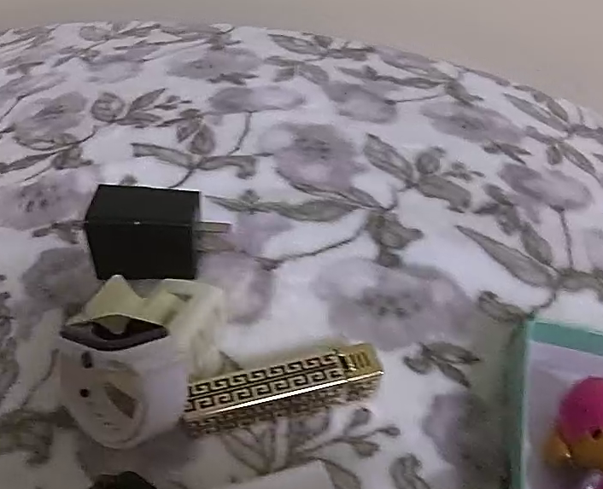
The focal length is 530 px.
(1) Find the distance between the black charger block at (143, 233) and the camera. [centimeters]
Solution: 23.0 cm.
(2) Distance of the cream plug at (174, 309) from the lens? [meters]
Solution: 0.206 m.
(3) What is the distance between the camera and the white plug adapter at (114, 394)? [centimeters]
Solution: 17.0 cm.
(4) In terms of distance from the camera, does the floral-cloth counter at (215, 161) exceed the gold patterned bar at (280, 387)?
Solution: Yes.
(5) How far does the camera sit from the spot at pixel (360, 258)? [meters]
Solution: 0.267 m.
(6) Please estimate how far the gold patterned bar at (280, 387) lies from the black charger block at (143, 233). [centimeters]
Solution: 9.5 cm.
